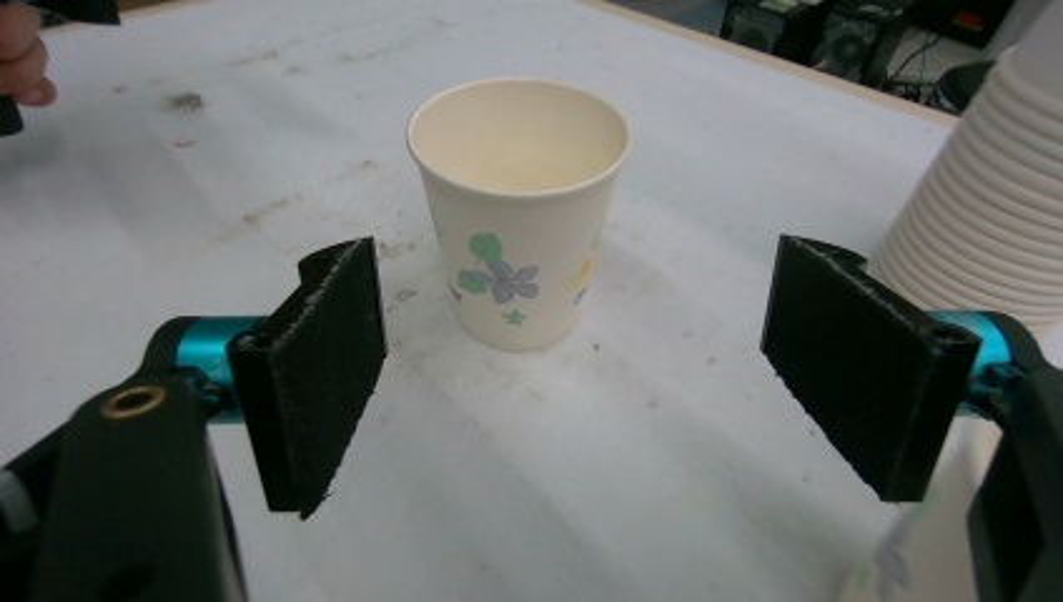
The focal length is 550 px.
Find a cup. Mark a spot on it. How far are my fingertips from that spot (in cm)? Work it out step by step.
Where the fingertips would meet: at (574, 342), depth ≈ 11.2 cm
Cup: at (517, 144), depth ≈ 20.2 cm
Ahead = object depth - fingertip depth = 20.2 - 11.2 = 9.0 cm
Right of the fingertips ≈ -1.4 cm
Down from the fingertips ≈ -6.7 cm
Total distance = √(ahead² + right² + down²) = √(9.0² + (-1.4)² + (-6.7)²) = 11.3 cm
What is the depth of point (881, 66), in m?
1.562
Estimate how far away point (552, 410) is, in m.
0.195
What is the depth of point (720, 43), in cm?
43.7
